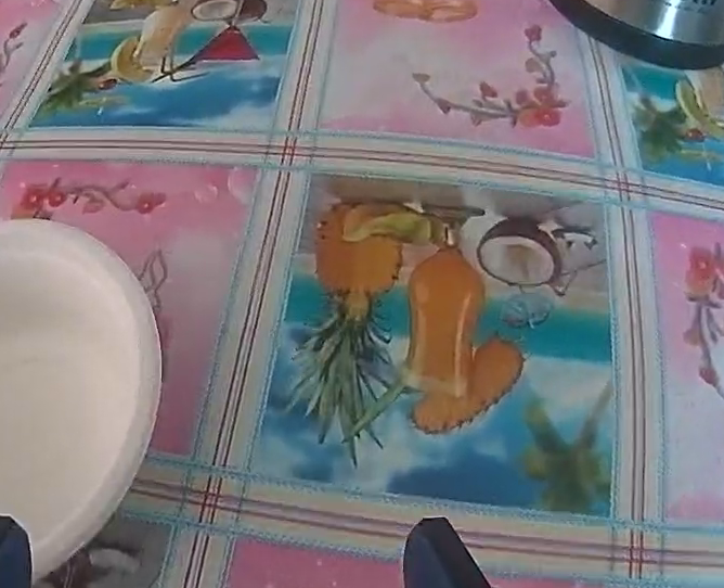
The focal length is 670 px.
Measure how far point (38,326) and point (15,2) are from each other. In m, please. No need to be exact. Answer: It comes to 0.25 m.
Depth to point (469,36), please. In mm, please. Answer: Its depth is about 311 mm.
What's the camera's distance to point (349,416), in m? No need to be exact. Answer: It's roughly 0.22 m from the lens.
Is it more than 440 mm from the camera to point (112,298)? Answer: no
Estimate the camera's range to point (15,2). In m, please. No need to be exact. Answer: It's roughly 0.34 m from the lens.
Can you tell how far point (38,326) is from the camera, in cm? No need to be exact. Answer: I'd say 22 cm.
